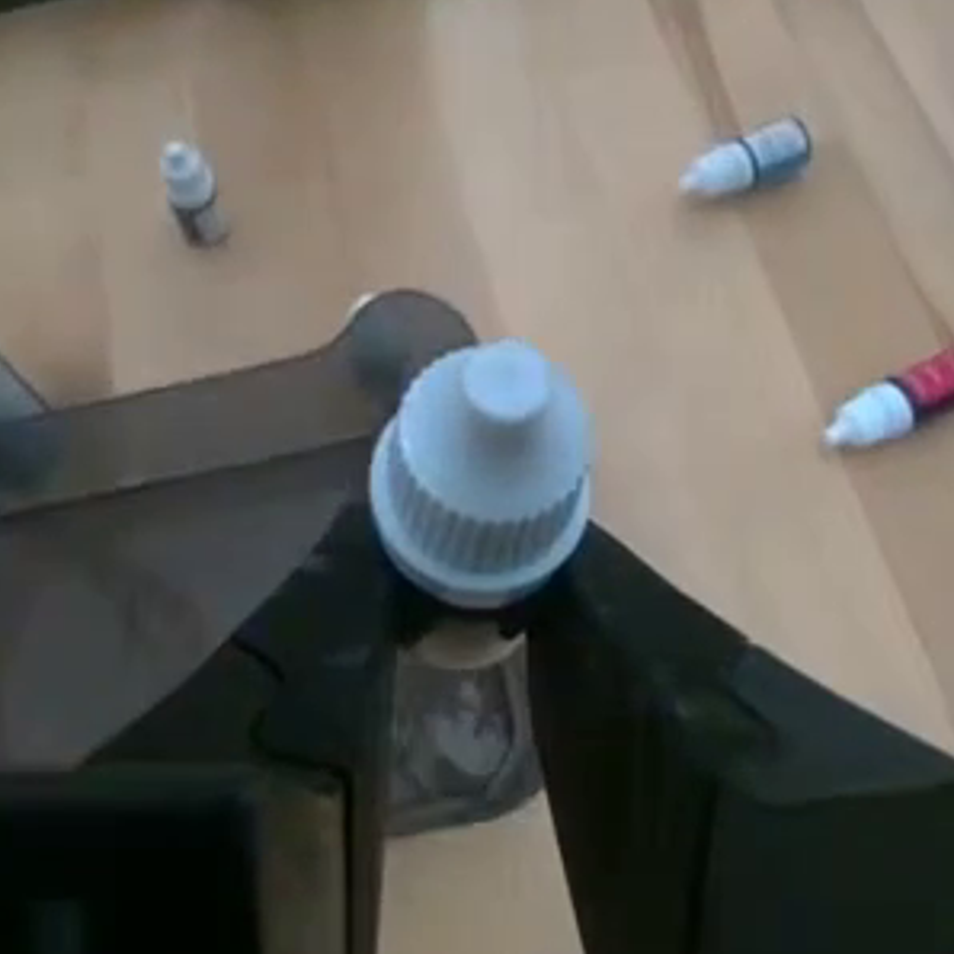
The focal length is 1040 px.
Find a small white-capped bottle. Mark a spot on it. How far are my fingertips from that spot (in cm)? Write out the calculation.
Where the fingertips would meet: at (471, 576), depth ≈ 10.9 cm
Small white-capped bottle: at (750, 161), depth ≈ 36.9 cm
Forward = object depth − fingertip depth = 36.9 − 10.9 = 26.0 cm
Right of the fingertips ≈ 12.5 cm
Down from the fingertips ≈ -10.4 cm
Total distance = √(forward² + right² + down²) = √(26.0² + 12.5² + (-10.4)²) = 30.7 cm
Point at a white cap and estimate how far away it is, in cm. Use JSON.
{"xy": [481, 459], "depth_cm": 7.9}
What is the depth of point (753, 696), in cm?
6.7
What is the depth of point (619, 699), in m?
0.08
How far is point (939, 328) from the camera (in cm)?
35.1
